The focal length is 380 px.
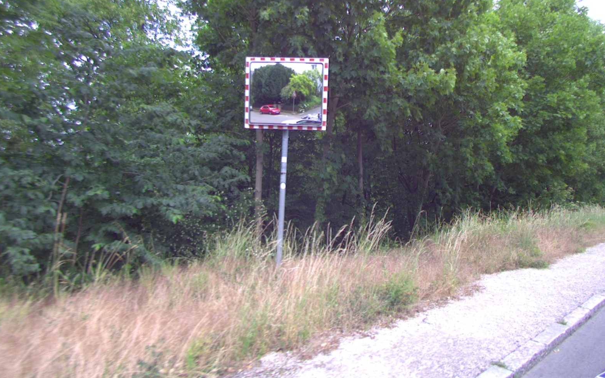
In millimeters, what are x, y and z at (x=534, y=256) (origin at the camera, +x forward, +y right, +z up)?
(7571, 4546, -1277)

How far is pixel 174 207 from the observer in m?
5.54

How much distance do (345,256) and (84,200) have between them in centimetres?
1293

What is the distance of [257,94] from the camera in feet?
17.4

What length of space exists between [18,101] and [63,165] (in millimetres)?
968

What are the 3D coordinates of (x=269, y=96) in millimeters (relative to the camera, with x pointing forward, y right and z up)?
(5175, -452, 1200)

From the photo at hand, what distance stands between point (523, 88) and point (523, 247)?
7.81m

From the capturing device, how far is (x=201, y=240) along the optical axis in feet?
27.5

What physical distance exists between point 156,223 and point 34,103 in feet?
8.84

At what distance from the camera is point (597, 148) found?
17.7 meters

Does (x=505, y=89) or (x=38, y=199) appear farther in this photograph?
(x=505, y=89)

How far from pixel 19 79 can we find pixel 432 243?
25.5ft

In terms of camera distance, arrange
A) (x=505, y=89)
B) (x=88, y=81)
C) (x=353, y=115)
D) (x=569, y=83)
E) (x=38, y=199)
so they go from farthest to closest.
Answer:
(x=569, y=83) > (x=505, y=89) > (x=353, y=115) > (x=88, y=81) > (x=38, y=199)

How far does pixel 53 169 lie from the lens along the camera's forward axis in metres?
5.27

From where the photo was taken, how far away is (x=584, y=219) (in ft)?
41.8

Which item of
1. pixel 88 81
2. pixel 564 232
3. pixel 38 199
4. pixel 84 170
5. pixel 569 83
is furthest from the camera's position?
pixel 569 83

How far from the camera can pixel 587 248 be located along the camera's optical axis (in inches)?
385

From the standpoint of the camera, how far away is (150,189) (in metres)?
6.33

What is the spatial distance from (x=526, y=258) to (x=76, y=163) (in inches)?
314

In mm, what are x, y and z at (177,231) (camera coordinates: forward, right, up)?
(8152, -2667, -864)

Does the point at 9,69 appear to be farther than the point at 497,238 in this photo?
No

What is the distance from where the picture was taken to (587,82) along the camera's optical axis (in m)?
16.4

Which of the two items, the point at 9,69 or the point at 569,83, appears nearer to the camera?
the point at 9,69
